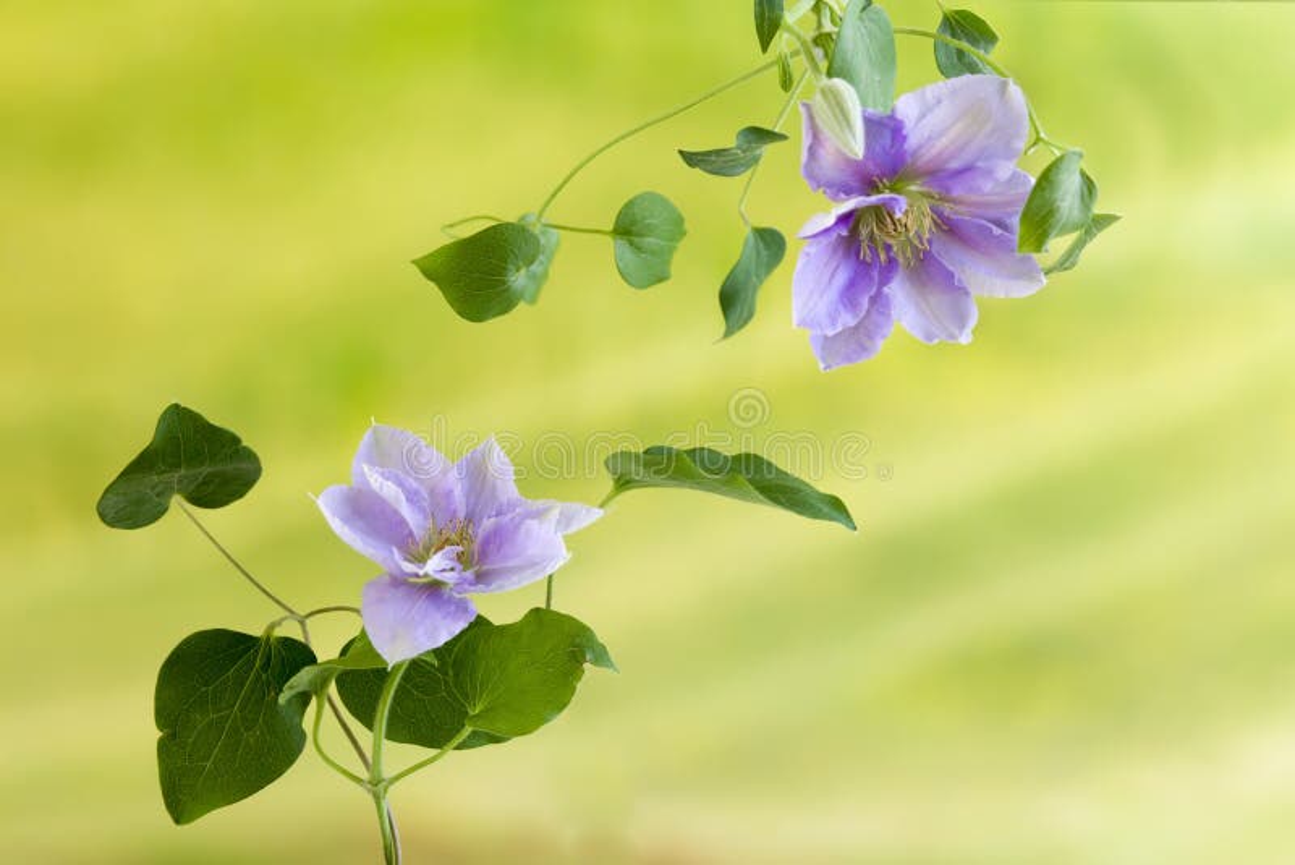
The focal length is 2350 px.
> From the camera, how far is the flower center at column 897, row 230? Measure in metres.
0.787 m.
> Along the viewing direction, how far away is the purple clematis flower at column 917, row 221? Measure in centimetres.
Looks like 78.6 cm.
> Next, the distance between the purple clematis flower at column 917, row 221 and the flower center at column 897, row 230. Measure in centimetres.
roughly 0.7 cm
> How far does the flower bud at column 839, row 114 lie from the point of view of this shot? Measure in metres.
It's about 0.734 m away.
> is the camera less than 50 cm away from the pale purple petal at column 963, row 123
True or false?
False
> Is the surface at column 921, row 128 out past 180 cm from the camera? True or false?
False
